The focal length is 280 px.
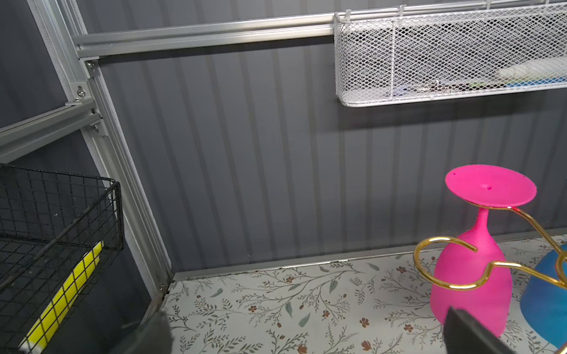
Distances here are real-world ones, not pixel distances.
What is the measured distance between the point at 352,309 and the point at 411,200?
0.257m

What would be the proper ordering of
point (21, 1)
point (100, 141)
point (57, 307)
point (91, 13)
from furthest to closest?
point (100, 141) → point (91, 13) → point (21, 1) → point (57, 307)

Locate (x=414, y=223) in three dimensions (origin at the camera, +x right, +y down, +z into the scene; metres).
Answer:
(0.310, 0.102, 0.636)

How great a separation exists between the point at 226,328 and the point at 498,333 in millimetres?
426

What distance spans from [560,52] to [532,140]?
23.7 cm

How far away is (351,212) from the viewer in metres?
0.626

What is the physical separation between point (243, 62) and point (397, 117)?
306 millimetres

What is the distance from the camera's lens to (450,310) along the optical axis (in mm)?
90

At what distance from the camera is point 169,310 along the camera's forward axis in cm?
59.3

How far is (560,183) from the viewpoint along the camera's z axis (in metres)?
0.579

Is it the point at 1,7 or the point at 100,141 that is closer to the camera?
the point at 1,7

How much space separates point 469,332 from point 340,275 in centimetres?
54.1

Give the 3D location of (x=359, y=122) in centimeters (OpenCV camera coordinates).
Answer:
(15.2, -10.0, 53.4)

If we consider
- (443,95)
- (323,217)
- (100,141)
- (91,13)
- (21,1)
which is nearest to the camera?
(443,95)

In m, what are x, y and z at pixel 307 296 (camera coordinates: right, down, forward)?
(0.051, 0.222, 0.564)

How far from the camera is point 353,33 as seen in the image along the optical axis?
14.04 inches

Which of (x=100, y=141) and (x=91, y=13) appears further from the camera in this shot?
(x=100, y=141)

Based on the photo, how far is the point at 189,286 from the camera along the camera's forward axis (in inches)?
24.98

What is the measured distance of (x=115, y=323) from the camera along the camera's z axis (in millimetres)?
557

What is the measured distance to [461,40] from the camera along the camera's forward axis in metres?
0.374

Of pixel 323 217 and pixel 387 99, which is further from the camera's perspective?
pixel 323 217

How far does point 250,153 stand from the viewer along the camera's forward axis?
569 millimetres

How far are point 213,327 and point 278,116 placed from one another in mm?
386
